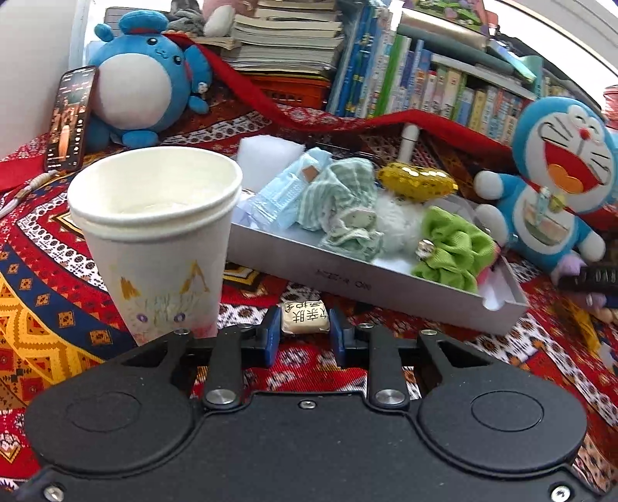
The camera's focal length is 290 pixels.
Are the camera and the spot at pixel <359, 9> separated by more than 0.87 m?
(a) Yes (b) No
b
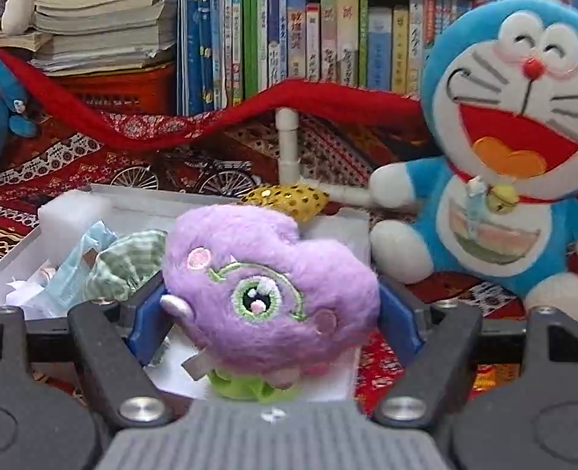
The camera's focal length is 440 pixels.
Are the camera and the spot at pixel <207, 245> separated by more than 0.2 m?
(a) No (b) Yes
a
